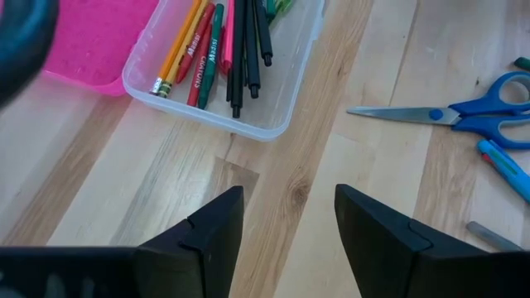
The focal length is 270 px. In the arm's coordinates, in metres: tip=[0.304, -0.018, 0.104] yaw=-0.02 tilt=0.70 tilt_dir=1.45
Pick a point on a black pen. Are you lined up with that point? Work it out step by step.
Black pen: at (262, 28)
Going straight down, the gripper lands at: (268, 222)
Offset right in the image ≈ -0.008 m
Offset up in the image ≈ 0.166 m
Image right, in the arm's axes = (cos(yaw), sin(yaw)) = (cos(-0.02), sin(-0.02)) = (1.000, -0.020)
Image up, in the arm's axes = (-sin(yaw), cos(yaw)) = (0.020, 1.000)
Move = offset right × image right + offset up × image up = -0.008 × (1.000, -0.020) + 0.166 × (0.020, 1.000) = (-0.005, 0.166) m
New position = tip + move = (0.304, -0.018) + (-0.005, 0.166) = (0.299, 0.148) m
Distance to move = √((-0.005)² + 0.166²) = 0.166 m
Lined up (within 0.02 m)? 0.166 ≥ 0.02, so no
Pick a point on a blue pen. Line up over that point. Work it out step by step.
Blue pen: at (495, 156)
Going straight down, the gripper lands at: (268, 222)
Offset right in the image ≈ 0.195 m
Offset up in the image ≈ 0.053 m
Image right, in the arm's axes = (cos(yaw), sin(yaw)) = (cos(-0.02), sin(-0.02)) = (1.000, -0.020)
Image up, in the arm's axes = (-sin(yaw), cos(yaw)) = (0.020, 1.000)
Move = offset right × image right + offset up × image up = 0.195 × (1.000, -0.020) + 0.053 × (0.020, 1.000) = (0.196, 0.049) m
New position = tip + move = (0.304, -0.018) + (0.196, 0.049) = (0.500, 0.031) m
Distance to move = √(0.196² + 0.049²) = 0.202 m
Lined up to begin with (within 0.02 m)? 0.202 ≥ 0.02, so no
